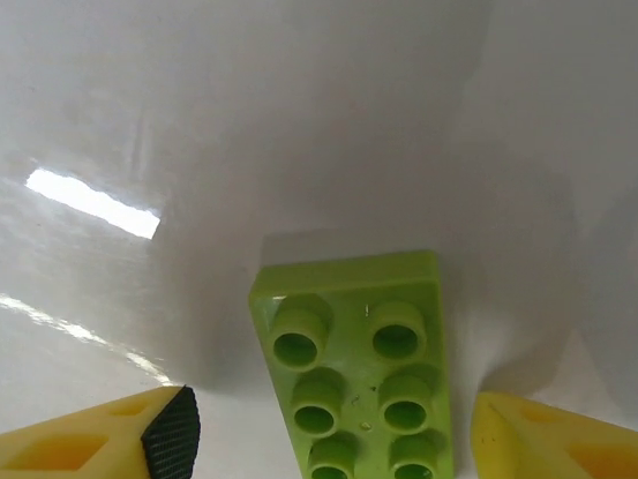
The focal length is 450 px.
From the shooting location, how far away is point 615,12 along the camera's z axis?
0.058 metres

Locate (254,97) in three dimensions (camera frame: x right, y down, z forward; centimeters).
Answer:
(-1.0, -2.1, 6.9)

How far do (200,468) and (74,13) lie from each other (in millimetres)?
101

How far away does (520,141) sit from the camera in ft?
0.220

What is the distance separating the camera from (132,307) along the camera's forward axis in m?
0.090

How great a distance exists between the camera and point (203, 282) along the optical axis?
0.086 metres

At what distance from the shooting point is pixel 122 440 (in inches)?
2.70

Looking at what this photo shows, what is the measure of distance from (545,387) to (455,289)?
0.030 m

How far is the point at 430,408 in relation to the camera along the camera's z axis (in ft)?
0.257

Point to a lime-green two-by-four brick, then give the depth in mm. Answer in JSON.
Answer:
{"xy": [359, 391], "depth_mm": 82}

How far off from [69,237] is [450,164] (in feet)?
0.226

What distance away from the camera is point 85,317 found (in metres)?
0.093

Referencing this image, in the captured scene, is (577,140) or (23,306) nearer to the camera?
(577,140)

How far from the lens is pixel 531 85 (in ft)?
0.208

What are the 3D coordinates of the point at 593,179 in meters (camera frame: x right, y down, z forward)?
(0.042, -0.009, 0.068)

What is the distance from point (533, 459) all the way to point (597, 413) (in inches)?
1.34

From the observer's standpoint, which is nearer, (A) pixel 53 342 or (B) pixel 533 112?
(B) pixel 533 112
